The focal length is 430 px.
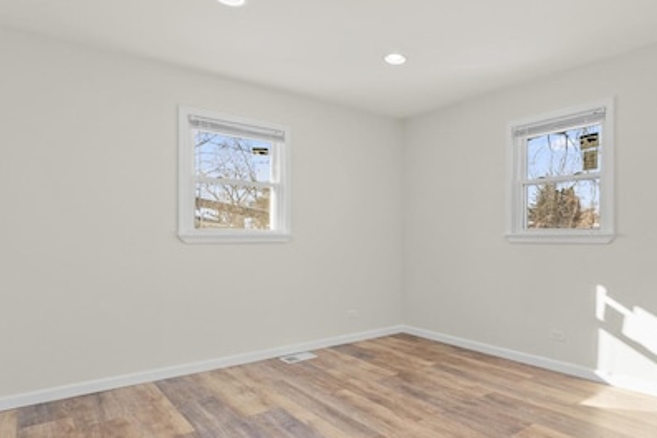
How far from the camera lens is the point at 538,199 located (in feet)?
12.2

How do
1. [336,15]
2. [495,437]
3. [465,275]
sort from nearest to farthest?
[495,437] → [336,15] → [465,275]

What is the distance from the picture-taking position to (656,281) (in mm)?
2731

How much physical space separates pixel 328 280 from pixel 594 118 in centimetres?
293

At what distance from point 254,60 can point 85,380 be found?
2.69 m

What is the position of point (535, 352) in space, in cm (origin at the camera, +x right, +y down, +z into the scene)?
(184, 119, 357)

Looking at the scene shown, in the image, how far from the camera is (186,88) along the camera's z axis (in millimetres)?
3914

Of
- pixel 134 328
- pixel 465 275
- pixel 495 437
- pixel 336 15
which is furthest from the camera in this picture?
pixel 465 275

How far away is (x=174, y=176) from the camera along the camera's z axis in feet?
12.7

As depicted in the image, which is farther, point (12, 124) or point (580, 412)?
point (12, 124)

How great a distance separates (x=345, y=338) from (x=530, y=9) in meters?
3.48

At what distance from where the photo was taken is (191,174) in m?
3.92

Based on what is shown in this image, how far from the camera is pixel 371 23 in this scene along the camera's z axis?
9.57 ft

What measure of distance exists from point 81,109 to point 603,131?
3.93 metres

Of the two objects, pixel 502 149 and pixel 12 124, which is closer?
pixel 12 124

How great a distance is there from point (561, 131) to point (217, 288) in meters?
3.29

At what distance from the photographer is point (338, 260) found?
15.4ft

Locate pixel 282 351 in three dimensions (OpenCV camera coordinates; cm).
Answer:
(-40, 126, 426)

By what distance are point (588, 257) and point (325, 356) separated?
2.50 m

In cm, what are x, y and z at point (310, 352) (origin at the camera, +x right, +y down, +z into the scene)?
(-14, 130, 429)

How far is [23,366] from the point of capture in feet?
10.9

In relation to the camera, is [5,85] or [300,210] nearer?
[5,85]

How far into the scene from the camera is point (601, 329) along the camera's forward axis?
3047mm
